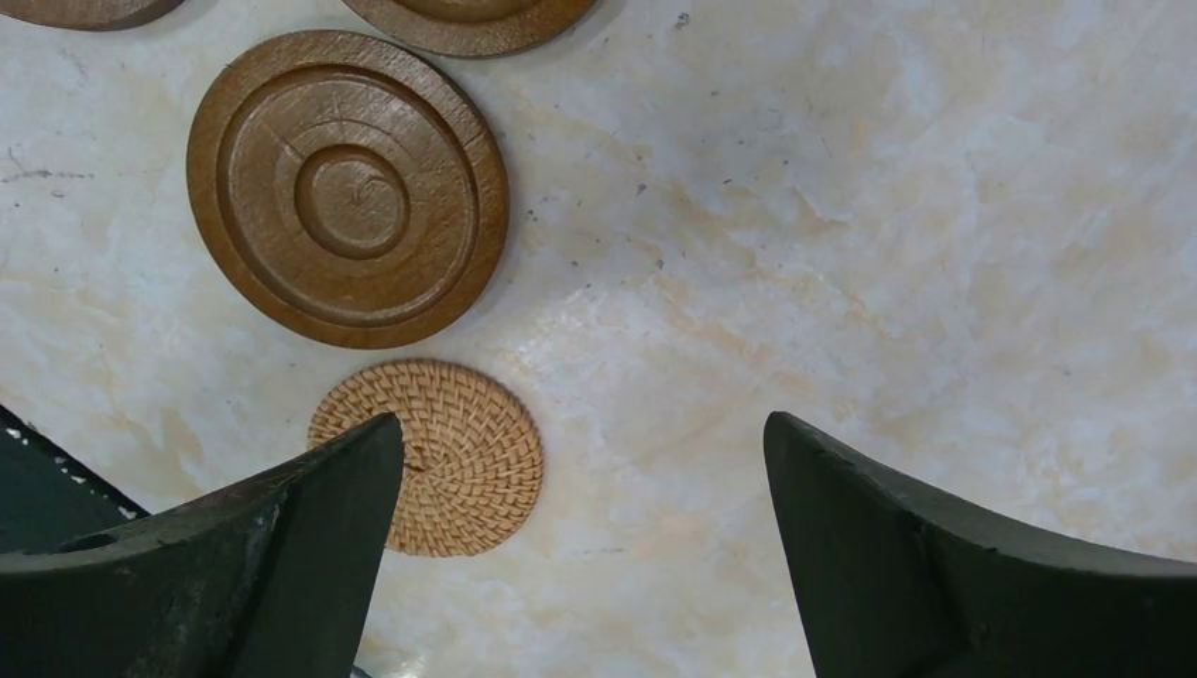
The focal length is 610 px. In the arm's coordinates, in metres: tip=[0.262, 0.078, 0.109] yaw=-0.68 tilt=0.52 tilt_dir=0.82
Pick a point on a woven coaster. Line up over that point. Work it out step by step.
Woven coaster: at (472, 438)
Spot straight below the gripper: (576, 308)
Gap right in the picture ~ -0.044 m
Gap up in the picture ~ -0.056 m
Picture right, in the arm's axes = (cos(yaw), sin(yaw)) = (cos(-0.68), sin(-0.68)) = (0.778, -0.629)
Picture up, in the arm's axes = (-sin(yaw), cos(yaw)) = (0.629, 0.778)
Move = gap right * picture right + gap up * picture up = -0.044 * (0.778, -0.629) + (-0.056) * (0.629, 0.778) = (-0.069, -0.016) m
Goal = tip + move = (0.262, 0.078) + (-0.069, -0.016) = (0.193, 0.062) m
Distance to move = sqrt((-0.069)**2 + (-0.016)**2) = 0.071 m
Already lined up (within 0.02 m)? 0.071 >= 0.02, so no
